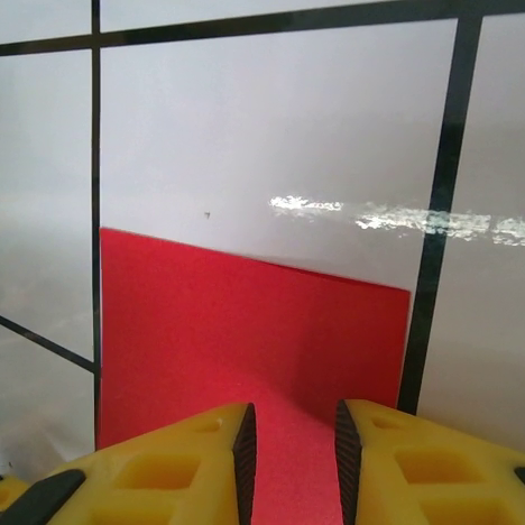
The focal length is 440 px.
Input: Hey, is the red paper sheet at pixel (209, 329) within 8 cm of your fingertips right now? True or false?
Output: true
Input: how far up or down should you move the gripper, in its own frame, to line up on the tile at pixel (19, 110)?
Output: 5.2 cm up
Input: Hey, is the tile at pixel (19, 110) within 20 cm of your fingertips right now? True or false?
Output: true
